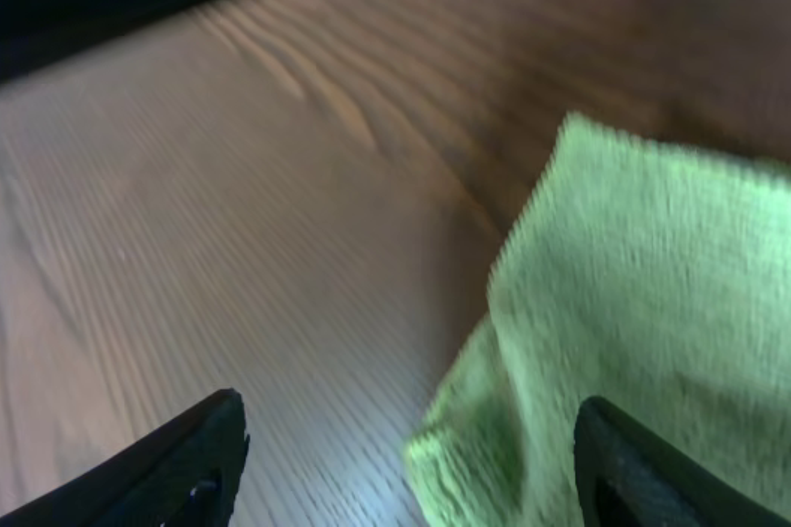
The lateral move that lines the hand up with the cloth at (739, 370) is 7.4 cm right.
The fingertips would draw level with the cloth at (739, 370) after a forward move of 1.6 cm.
